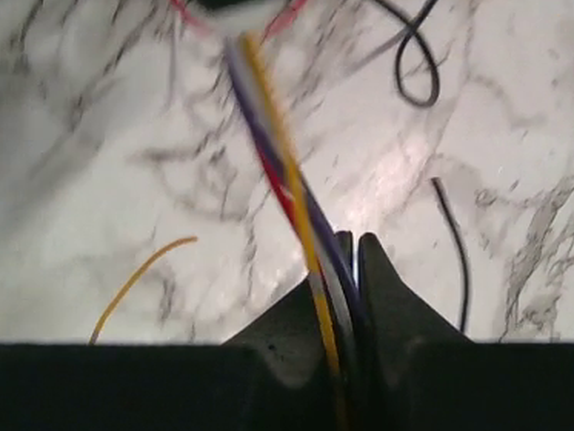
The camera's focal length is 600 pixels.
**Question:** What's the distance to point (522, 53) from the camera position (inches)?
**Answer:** It's roughly 10.9 in from the lens.

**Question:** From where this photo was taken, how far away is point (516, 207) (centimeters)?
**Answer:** Roughly 28.9 cm from the viewpoint.

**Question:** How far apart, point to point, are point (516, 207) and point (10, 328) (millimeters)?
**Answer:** About 221 mm, straight-line.

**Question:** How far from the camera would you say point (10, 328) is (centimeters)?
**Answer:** About 20.4 cm.

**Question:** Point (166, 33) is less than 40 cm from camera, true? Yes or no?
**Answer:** yes

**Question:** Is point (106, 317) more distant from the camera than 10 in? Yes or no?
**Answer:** no

